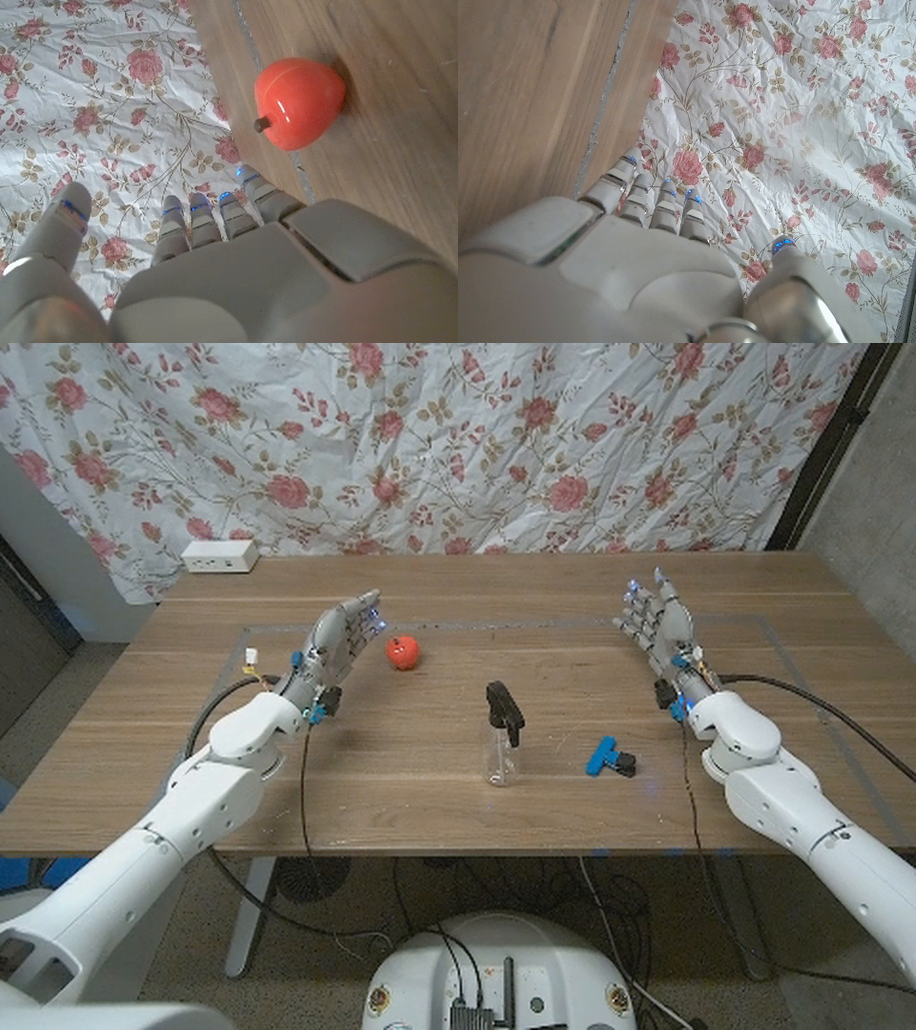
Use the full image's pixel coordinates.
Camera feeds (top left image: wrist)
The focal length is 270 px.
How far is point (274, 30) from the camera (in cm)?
25.6
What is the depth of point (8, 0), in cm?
68.2
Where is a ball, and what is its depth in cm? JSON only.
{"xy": [300, 101], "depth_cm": 16.7}
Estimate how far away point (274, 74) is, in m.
0.174
